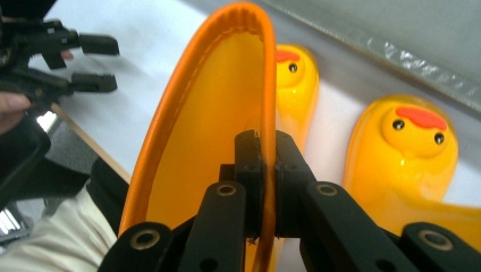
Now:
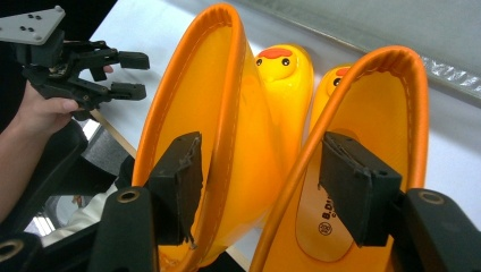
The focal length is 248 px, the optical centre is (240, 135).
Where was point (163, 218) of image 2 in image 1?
on the gripper
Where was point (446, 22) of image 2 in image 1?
[463, 29]
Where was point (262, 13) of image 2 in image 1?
[259, 2]
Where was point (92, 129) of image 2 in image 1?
hidden
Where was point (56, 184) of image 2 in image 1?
[13, 191]
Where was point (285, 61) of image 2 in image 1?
[292, 67]
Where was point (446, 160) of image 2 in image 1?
[455, 180]
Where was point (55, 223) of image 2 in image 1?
[14, 216]
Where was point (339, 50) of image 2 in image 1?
[347, 53]
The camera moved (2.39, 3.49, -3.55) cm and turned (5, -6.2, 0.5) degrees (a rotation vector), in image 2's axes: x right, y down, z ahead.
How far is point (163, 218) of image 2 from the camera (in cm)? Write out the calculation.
Same point in image 1: it moves with the camera, so can't triangulate
Depth ≈ 7.3 cm
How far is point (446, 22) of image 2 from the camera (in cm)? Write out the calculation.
Same point in image 1: (463, 29)
Lens distortion: small
Corrected for the turn = (463, 29) rotated by (-5, 6.2, -0.5) degrees = (506, 41)
Parallax in x = 506 − 446 = 60 px
Pixels from centre = 506 − 240 = 266 px
Depth = (focal length × move right − pixels from centre × move ahead) / parallax = (248 × 2.39 − 266 × (-3.55)) / 60 = (592.72 − (-944.3)) / 60 = 1537.02 / 60 = 25.6 cm
